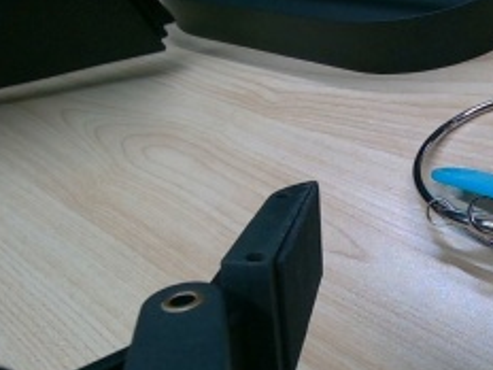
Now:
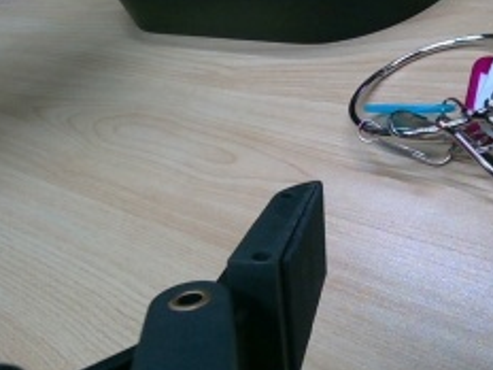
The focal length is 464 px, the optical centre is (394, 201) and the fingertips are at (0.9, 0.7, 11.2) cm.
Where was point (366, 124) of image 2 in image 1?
[437, 203]
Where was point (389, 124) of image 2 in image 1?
[467, 210]
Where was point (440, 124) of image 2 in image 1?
out of view
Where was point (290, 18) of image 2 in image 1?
[345, 39]
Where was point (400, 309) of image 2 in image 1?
out of view
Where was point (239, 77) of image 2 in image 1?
[284, 104]
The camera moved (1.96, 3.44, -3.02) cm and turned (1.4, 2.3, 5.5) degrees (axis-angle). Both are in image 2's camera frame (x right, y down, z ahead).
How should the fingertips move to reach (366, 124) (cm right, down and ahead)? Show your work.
In image 1: (437, 203)
Lens distortion: small
With the camera's turn undone = (437, 203) rotated by (-1.4, -2.3, -5.5) degrees = (419, 211)
Parallax in y = 211 − 124 = 87 px
Pixels from centre = 211 − 201 = 10 px
Depth = (focal length × move down − pixels from centre × move ahead) ÷ parallax = (464 × 3.44 − 10 × (-3.02)) ÷ 87 = (1596.16 − (-30.2)) ÷ 87 = 1626.36 ÷ 87 = 18.7 cm
Right of the camera = (x − centre x) × depth ÷ focal length = (366 − 394) × 18.7 ÷ 464 = -1.1 cm
Down from the camera = (y − centre y) × depth ÷ focal length = (124 − 201) × 18.7 ÷ 464 = -3.1 cm
From the fingertips = (right, down, depth) − fingertips = (-1.1, -3.1, 18.7) − (0.9, 0.7, 11.2) = (-2.0, -3.8, 7.5) cm
Would closing now pinch that exact spot? no
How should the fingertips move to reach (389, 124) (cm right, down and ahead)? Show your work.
In image 1: (467, 210)
Lens distortion: small
With the camera's turn undone = (467, 210) rotated by (-1.4, -2.3, -5.5) degrees = (449, 215)
Parallax in y = 215 − 124 = 91 px
Pixels from centre = 215 − 201 = 14 px
Depth = (focal length × move down − pixels from centre × move ahead) ÷ parallax = (464 × 3.44 − 14 × (-3.02)) ÷ 91 = (1596.16 − (-42.28)) ÷ 91 = 1638.44 ÷ 91 = 18.0 cm
Right of the camera = (x − centre x) × depth ÷ focal length = (389 − 394) × 18.0 ÷ 464 = -0.2 cm
Down from the camera = (y − centre y) × depth ÷ focal length = (124 − 201) × 18.0 ÷ 464 = -3.0 cm
From the fingertips = (right, down, depth) − fingertips = (-0.2, -3.0, 18.0) − (0.9, 0.7, 11.2) = (-1.1, -3.7, 6.8) cm
Would closing now pinch that exact spot? no
